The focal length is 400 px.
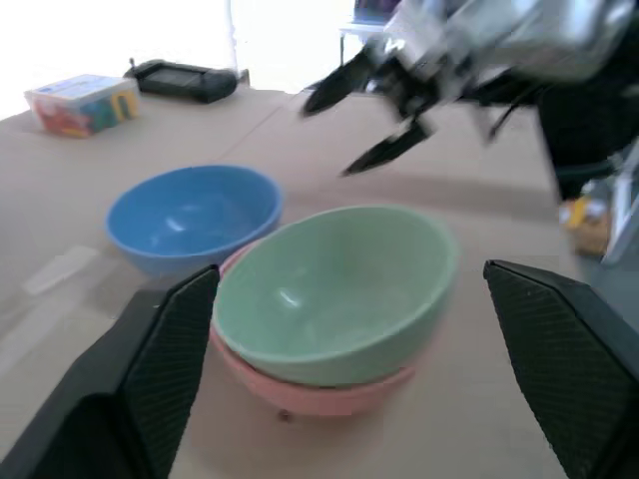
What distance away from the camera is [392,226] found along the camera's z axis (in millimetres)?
249

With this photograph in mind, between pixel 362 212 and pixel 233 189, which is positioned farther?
pixel 233 189

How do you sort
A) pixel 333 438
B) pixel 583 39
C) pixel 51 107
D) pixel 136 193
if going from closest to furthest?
pixel 333 438, pixel 583 39, pixel 136 193, pixel 51 107

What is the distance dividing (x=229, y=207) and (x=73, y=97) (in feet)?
1.190

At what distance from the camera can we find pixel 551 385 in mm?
74

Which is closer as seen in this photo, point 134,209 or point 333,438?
point 333,438

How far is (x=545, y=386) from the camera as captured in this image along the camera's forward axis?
0.076 m

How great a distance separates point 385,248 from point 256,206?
0.138 m

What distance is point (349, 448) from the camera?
211 millimetres

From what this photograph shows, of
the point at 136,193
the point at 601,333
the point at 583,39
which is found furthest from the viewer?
the point at 136,193

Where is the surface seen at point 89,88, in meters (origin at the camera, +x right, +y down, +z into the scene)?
(-0.339, -0.230, 0.581)

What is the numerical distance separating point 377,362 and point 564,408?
0.349 feet

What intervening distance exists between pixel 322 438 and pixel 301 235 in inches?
4.91

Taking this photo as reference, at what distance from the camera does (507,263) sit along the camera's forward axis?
0.306ft

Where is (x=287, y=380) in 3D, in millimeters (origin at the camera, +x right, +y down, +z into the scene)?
(-14, 63, 180)

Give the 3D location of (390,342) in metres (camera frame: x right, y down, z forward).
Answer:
(0.031, 0.042, 0.168)

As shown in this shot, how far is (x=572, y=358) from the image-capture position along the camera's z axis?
0.225 feet

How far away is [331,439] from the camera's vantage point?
0.215m

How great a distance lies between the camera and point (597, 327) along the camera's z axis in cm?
6.5

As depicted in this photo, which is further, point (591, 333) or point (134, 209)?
point (134, 209)

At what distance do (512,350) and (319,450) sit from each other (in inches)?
6.15

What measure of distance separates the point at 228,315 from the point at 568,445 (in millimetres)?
180

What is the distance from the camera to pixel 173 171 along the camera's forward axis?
0.360 meters
